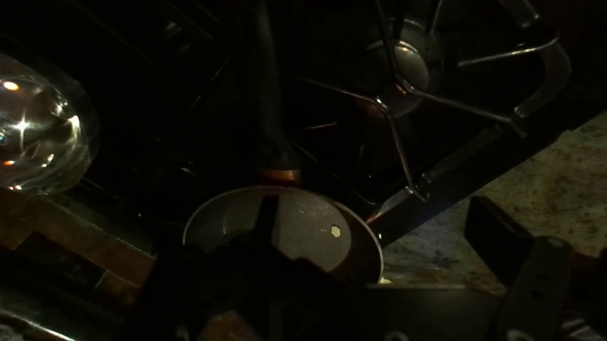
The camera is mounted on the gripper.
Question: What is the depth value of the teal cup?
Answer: teal cup not visible

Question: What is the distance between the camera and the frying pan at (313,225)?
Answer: 365 millimetres

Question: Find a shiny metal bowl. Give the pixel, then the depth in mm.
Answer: (43,132), 283 millimetres

